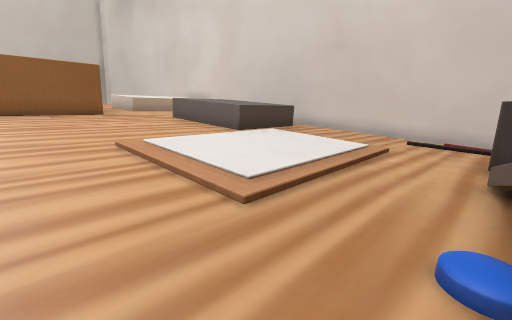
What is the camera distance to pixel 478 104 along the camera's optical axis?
557 mm

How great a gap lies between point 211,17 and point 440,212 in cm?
113.0

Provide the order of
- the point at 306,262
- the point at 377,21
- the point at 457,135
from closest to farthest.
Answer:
the point at 306,262 → the point at 457,135 → the point at 377,21

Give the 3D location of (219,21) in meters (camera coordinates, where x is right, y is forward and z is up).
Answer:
(-0.147, 1.060, 0.559)

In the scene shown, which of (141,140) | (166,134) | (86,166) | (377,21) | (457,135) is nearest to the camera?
(86,166)

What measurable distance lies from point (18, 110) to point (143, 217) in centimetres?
69.6

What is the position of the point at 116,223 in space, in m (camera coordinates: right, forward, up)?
(-0.090, 0.169, -0.041)

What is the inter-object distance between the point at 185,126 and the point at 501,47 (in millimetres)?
682

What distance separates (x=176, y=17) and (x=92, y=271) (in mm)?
1385

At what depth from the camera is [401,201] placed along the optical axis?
23.6 cm

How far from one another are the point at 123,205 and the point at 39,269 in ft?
0.241

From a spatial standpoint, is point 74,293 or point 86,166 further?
point 86,166

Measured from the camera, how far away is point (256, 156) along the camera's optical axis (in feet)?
1.051

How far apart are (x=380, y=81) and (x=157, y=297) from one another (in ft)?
2.381

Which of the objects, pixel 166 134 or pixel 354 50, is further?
pixel 354 50

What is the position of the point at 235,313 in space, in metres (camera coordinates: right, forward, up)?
(-0.008, 0.105, -0.062)

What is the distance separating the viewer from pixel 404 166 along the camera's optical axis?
0.367 metres

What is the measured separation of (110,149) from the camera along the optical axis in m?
0.362

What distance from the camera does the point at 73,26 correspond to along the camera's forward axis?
1794mm

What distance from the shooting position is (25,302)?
10.5cm

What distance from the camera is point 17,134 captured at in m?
0.423

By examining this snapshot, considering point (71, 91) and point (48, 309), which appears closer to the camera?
point (48, 309)

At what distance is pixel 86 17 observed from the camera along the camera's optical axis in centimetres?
183.6
